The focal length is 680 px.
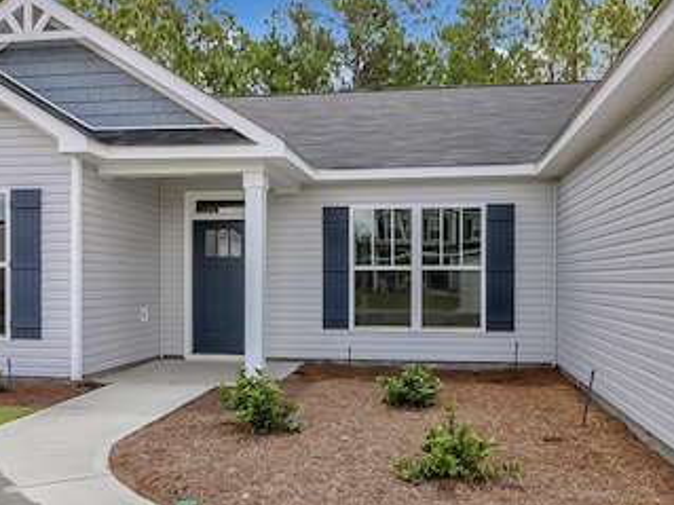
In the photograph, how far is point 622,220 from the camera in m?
6.19

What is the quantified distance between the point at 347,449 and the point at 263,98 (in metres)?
9.48

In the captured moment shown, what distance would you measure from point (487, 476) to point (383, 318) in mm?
5569

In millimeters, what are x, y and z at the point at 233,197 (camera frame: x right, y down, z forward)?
(-1573, -815, 10287)

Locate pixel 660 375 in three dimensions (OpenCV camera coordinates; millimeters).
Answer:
(2424, 927, 5069)

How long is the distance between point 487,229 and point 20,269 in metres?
6.20

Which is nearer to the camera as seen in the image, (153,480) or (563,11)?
(153,480)

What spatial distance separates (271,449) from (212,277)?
18.1 feet

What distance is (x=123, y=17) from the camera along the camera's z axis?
24.1 metres

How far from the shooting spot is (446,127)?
1103 centimetres

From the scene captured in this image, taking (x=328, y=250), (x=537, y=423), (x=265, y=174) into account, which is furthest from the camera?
(x=328, y=250)

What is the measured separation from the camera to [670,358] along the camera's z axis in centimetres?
482

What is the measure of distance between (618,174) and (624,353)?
5.43 ft

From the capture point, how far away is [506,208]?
9.70m

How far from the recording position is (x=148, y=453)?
501 centimetres

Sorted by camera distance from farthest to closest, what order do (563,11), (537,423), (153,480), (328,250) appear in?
1. (563,11)
2. (328,250)
3. (537,423)
4. (153,480)

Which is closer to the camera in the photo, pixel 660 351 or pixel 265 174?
pixel 660 351

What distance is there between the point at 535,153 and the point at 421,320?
2.91 m

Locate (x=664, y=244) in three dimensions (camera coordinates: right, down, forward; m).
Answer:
(2.39, -0.05, 5.02)

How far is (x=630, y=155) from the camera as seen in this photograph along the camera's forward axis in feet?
19.6

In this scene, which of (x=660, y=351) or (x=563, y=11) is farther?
(x=563, y=11)

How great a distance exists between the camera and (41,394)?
24.3 feet

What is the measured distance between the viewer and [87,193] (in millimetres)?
8323
